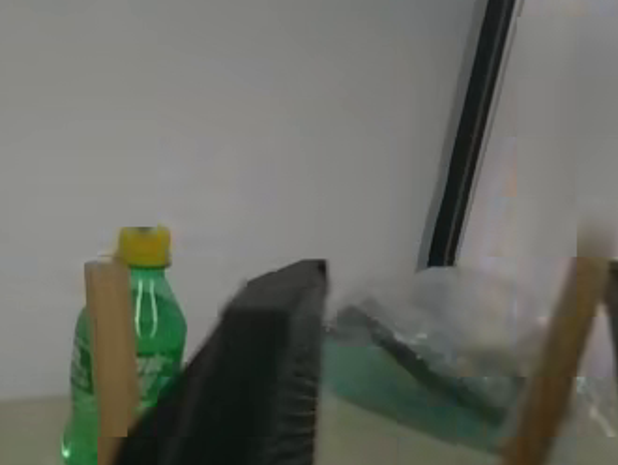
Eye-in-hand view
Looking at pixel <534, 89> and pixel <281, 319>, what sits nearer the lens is pixel <281, 319>.
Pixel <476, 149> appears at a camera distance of 0.941 m.
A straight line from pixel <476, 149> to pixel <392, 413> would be 0.463 m long.
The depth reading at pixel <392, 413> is 0.579 m.
